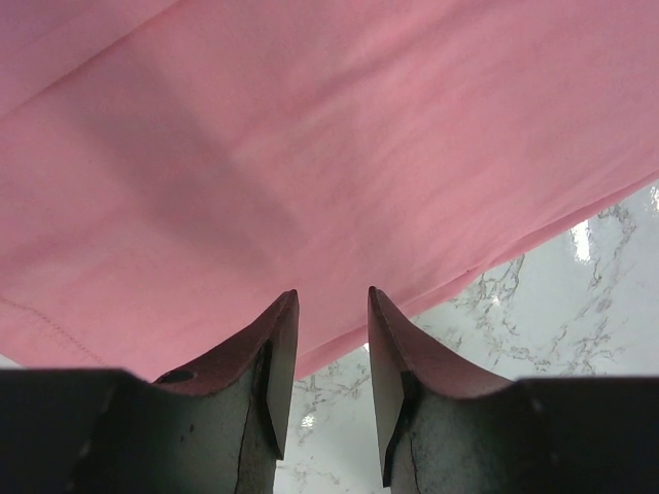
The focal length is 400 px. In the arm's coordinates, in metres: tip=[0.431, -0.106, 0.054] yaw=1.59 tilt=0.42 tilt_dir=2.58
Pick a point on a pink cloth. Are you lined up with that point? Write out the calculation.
Pink cloth: pixel (209, 156)
Spot straight below the gripper: (310, 244)
Offset right in the picture ≈ -0.037 m
Offset up in the picture ≈ 0.045 m
Picture right, in the arm's axes = (cos(yaw), sin(yaw)) = (cos(1.59), sin(1.59)) = (-0.019, 1.000)
Picture up, in the arm's axes = (-sin(yaw), cos(yaw)) = (-1.000, -0.019)
Move = offset right · picture right + offset up · picture up = -0.037 · (-0.019, 1.000) + 0.045 · (-1.000, -0.019) = (-0.044, -0.038) m
Goal = tip + move = (0.431, -0.106) + (-0.044, -0.038) = (0.387, -0.144) m
Distance to move = √((-0.044)² + (-0.038)²) = 0.058 m
Lined up (within 0.02 m)? 0.058 ≥ 0.02, so no
